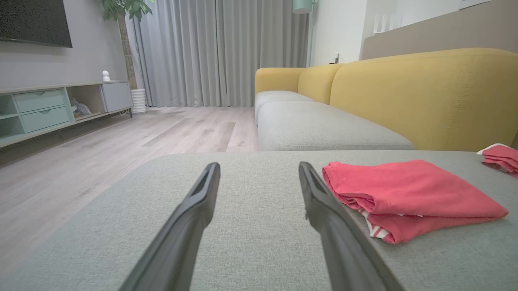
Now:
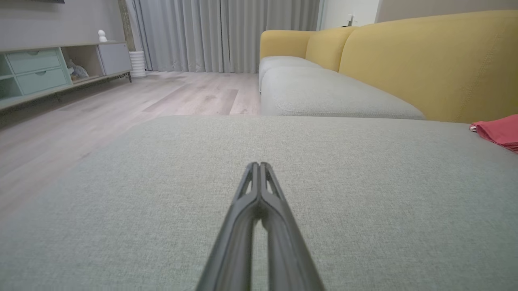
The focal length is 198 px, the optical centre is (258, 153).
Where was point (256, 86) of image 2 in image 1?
[252, 118]
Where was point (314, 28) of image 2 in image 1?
[304, 64]
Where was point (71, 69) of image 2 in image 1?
[74, 107]
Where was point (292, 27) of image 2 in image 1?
[284, 64]
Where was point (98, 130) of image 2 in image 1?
[98, 166]
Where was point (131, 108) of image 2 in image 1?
[131, 143]
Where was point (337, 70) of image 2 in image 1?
[328, 103]
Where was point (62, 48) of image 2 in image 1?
[67, 88]
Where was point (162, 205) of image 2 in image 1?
hidden
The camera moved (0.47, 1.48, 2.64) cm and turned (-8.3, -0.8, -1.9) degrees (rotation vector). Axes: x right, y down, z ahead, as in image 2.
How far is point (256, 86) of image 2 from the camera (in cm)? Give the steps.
Match in image 1: (252, 118)
Lens distortion: small
Without the rotation = (252, 118) rotated by (8.3, 0.8, 1.9) degrees = (256, 87)
Parallax in y = 87 - 86 = 1 px, too small to triangulate
Depth ~ 258.0 cm
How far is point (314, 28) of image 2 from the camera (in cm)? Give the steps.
Match in image 1: (304, 64)
Lens distortion: small
Without the rotation = (304, 64) rotated by (8.3, 0.8, 1.9) degrees = (314, 28)
Parallax in x = 314 - 314 = 0 px, too small to triangulate
Depth ~ 329.1 cm
